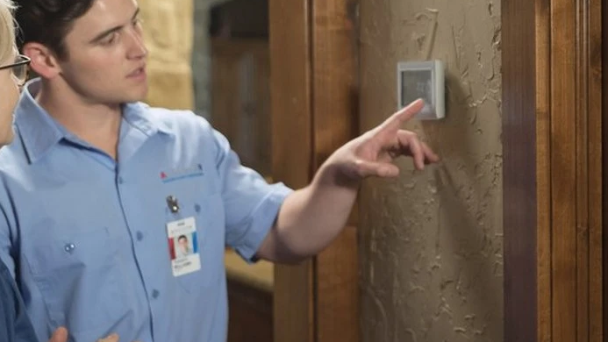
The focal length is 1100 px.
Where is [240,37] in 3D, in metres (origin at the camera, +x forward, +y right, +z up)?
(11.01, -0.63, 1.34)

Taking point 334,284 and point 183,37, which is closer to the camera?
point 334,284

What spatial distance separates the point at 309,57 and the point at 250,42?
8924mm

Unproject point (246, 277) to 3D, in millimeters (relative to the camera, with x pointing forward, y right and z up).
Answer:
(3786, -195, -365)

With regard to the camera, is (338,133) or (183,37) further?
(183,37)

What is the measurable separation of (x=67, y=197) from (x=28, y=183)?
75mm

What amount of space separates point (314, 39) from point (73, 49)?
1.57 feet

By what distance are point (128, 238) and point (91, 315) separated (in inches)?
6.2

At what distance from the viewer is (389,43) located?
2.14 m

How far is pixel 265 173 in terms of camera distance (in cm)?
1113

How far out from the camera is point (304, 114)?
226 centimetres

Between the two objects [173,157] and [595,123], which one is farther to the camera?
[173,157]

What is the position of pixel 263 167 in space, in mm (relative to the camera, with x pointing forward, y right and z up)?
(11360, -415, 41)

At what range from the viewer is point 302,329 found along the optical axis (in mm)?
2311

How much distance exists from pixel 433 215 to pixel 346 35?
0.45 metres

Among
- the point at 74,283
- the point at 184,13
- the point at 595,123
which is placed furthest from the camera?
the point at 184,13

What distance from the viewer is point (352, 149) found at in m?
2.05

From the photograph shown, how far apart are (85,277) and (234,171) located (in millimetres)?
429

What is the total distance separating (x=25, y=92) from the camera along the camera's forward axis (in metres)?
2.20

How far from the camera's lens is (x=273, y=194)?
2266 mm

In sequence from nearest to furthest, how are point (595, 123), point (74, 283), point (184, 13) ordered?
point (595, 123) → point (74, 283) → point (184, 13)

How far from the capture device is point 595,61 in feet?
5.48

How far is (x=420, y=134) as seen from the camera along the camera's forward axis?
2.05m
